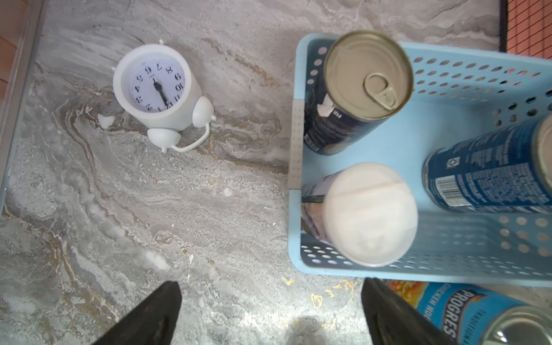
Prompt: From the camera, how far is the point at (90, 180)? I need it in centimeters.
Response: 23.9 cm

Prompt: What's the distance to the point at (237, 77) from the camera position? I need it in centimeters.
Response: 26.6 cm

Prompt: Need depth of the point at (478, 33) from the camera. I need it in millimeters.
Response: 292 mm

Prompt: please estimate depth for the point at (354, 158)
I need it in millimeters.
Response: 257 mm

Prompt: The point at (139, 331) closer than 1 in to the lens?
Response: No

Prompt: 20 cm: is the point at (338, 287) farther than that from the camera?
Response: Yes

